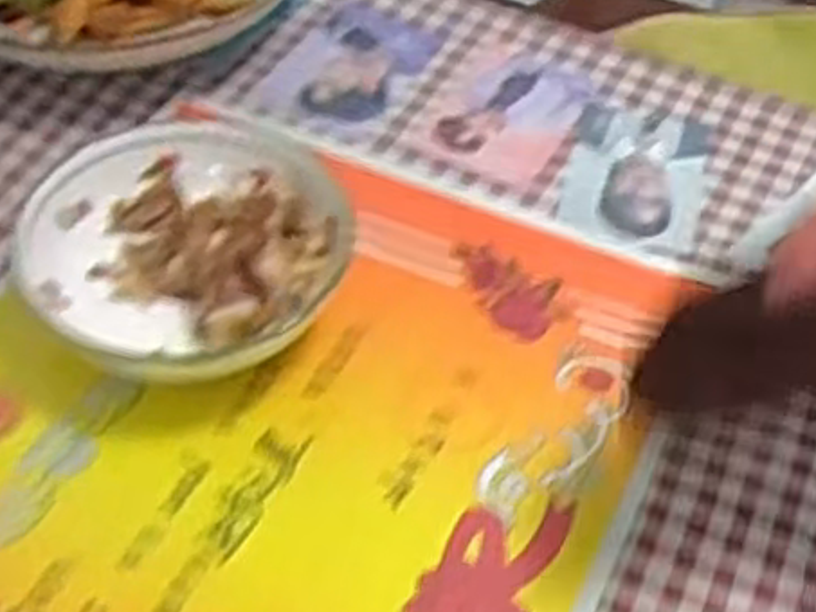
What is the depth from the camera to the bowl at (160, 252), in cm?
47.2
